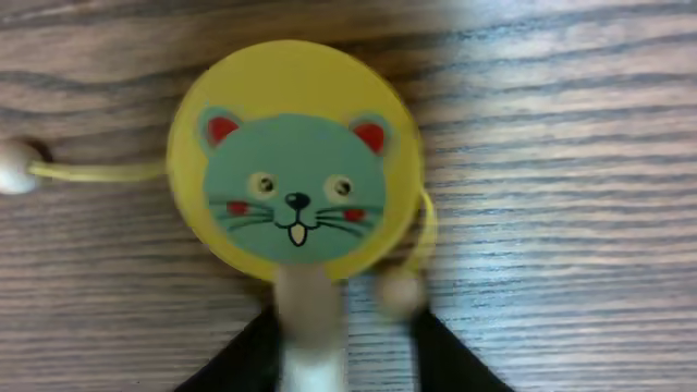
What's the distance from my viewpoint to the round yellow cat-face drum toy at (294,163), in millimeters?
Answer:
~70 mm.
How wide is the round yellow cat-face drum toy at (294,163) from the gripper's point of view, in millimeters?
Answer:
~52 mm.
